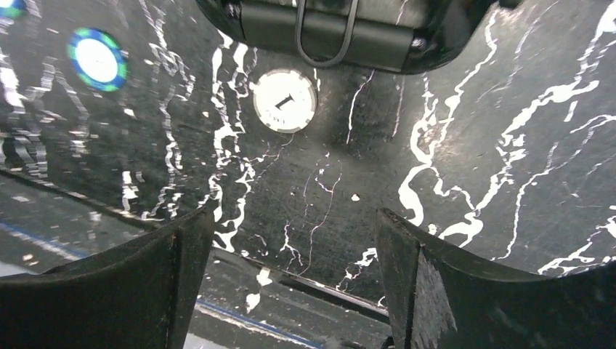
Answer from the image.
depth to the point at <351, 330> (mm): 293
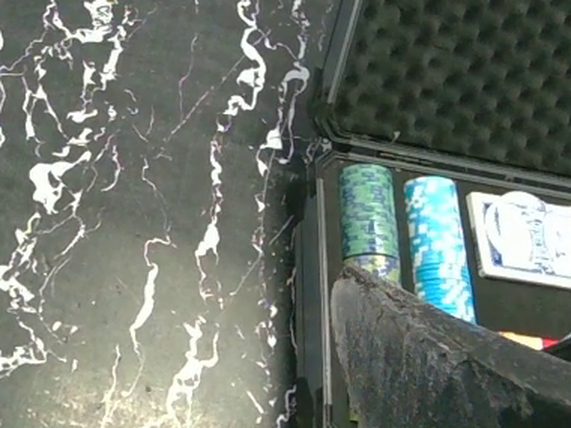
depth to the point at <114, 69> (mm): 505
